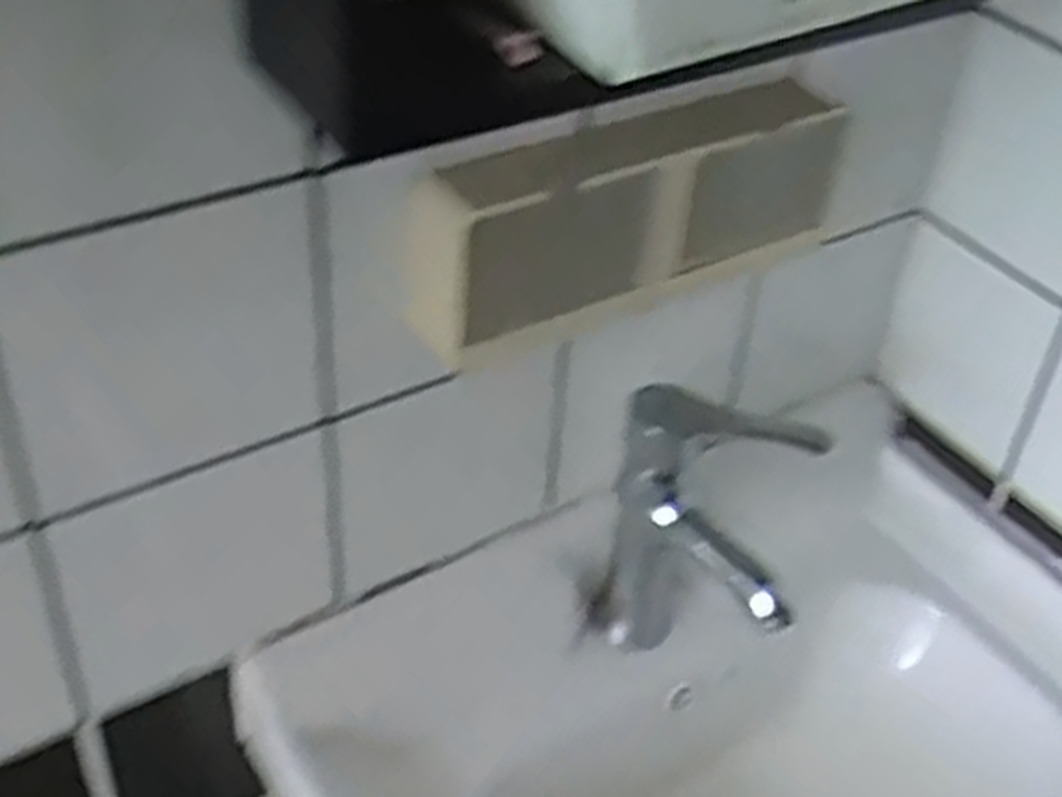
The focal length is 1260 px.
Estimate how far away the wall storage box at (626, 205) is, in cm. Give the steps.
Edges: (403, 286), (846, 135)
Physical span ~ 24.7 cm
Span in pixels = sqrt((846 - 403)**2 + (286 - 135)**2) = 468 px
Depth = focal length * physical span / span in pixels = 1260 * 24.7 / 468 = 66.5 cm
